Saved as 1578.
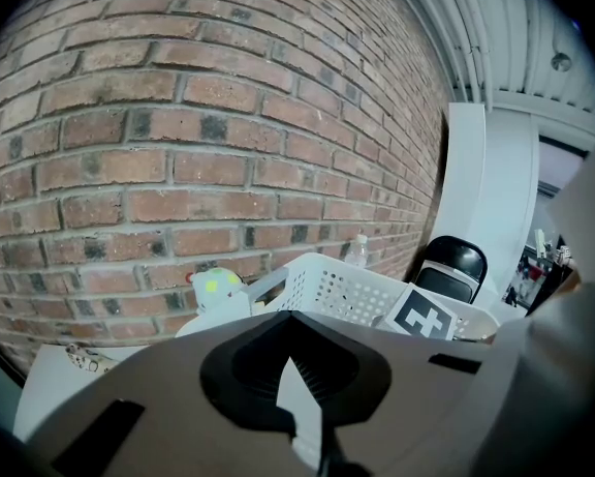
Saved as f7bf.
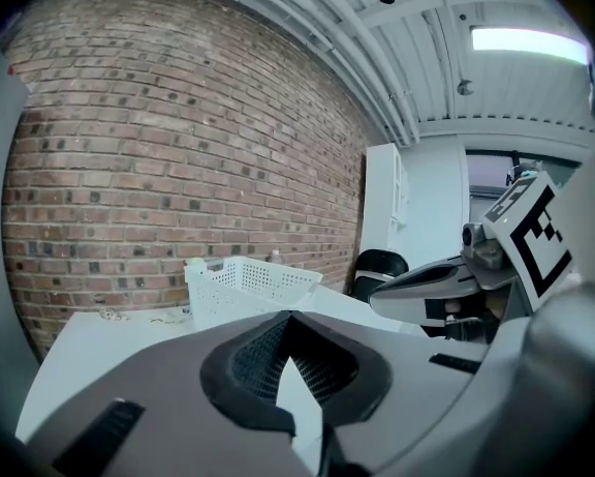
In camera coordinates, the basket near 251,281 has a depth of 58 cm.
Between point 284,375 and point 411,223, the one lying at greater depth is point 411,223.
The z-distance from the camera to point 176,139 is 42 cm.
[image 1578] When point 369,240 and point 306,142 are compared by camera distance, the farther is point 369,240.
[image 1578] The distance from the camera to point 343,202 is 39 cm.
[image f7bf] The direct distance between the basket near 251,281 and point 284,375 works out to 35 cm.
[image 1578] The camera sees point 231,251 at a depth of 26 cm.
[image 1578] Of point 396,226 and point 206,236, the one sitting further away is point 396,226.
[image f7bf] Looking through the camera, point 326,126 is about 97 cm away.
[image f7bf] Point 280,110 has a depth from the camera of 69 cm.
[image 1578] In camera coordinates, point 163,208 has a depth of 18 cm.
